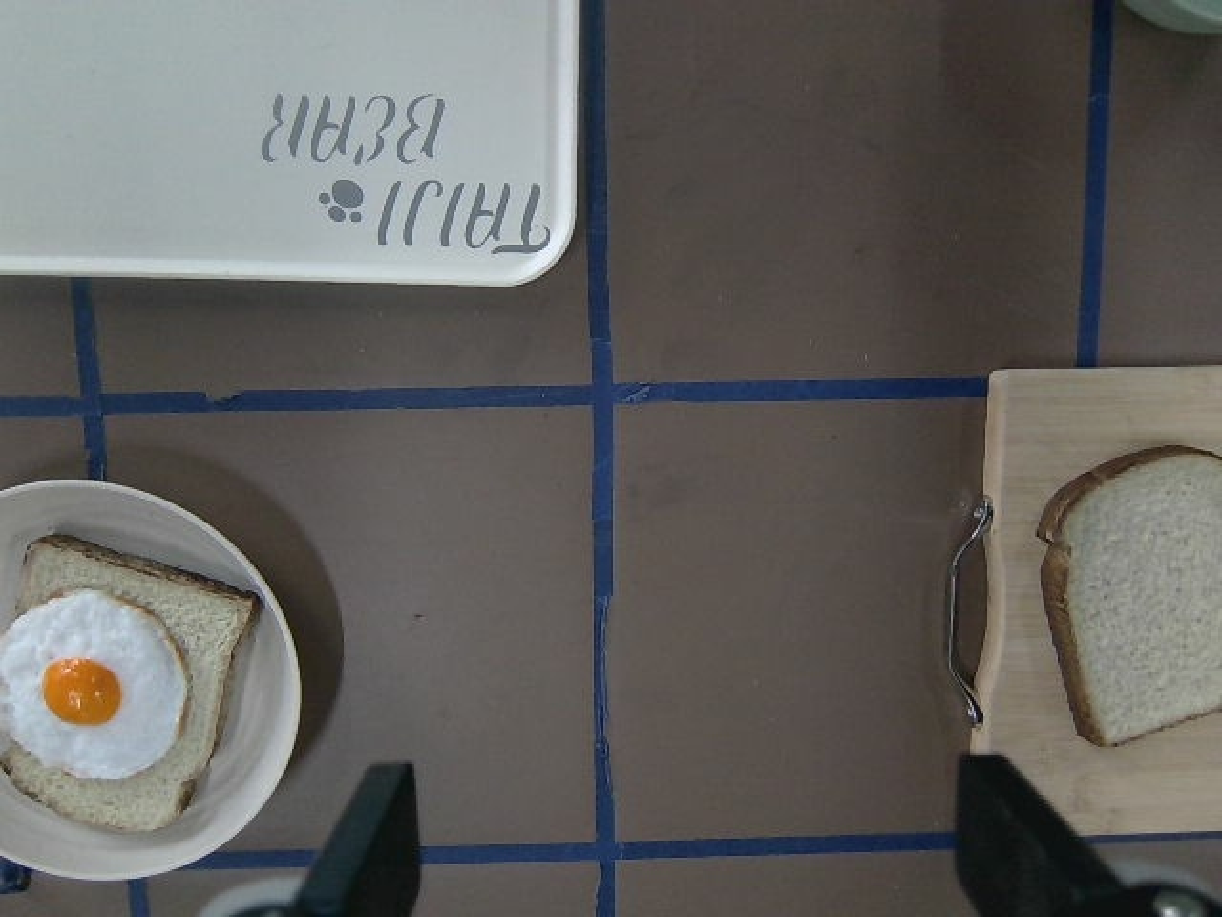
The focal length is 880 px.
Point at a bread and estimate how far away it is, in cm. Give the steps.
Location: (1131, 574)
Edges: (1129, 455), (1129, 740)
Apparent size = 740 − 455 = 285 px
Real size ≈ 14.2 cm
Distance from the camera = focal length × real size / apparent size = 880 × 14.2 / 285 = 43.8 cm
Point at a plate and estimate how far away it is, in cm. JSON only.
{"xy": [128, 520], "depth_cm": 41.9}
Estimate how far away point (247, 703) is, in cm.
43.6
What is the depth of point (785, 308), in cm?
42.4
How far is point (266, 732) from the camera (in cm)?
43.0
